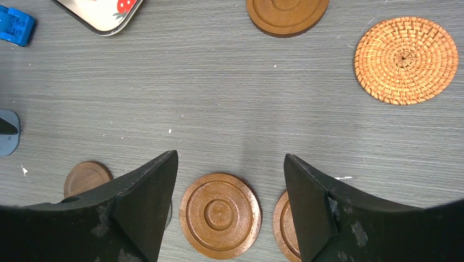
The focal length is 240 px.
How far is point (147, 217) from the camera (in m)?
0.102
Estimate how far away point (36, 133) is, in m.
0.401
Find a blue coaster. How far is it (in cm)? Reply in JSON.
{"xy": [9, 139], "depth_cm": 41.2}
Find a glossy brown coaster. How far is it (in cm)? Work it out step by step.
Pixel: (219, 214)
Endpoints: (190, 186), (250, 246)
Size in pixels = sqrt((250 - 190)^2 + (246 - 186)^2) = 85 px
Physical size ≈ 10.8 cm
Distance from the camera = focal length * physical size / size in pixels = 240 * 10.8 / 85 = 30.5 cm
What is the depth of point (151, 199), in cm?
10.7
